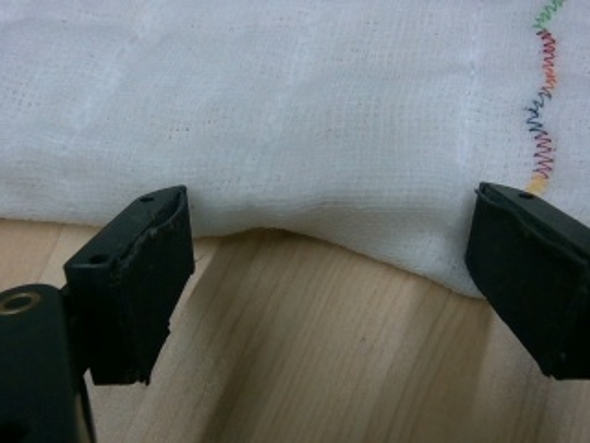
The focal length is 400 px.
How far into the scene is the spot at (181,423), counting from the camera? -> The camera is separated from the spot at (181,423) by 9.5cm.
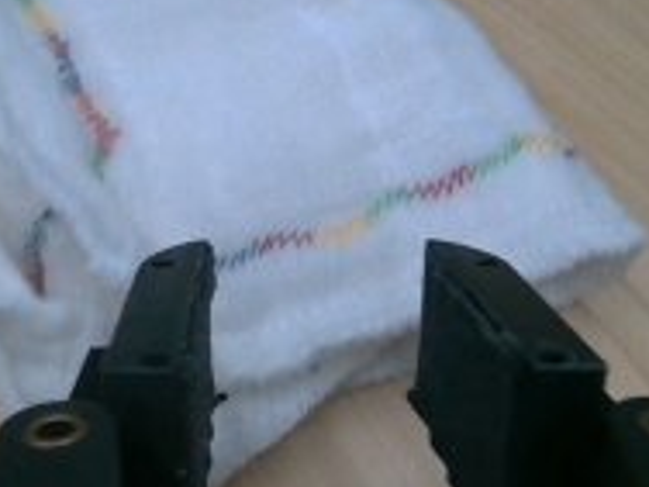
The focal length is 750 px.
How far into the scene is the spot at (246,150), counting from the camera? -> The camera is separated from the spot at (246,150) by 16.0cm.
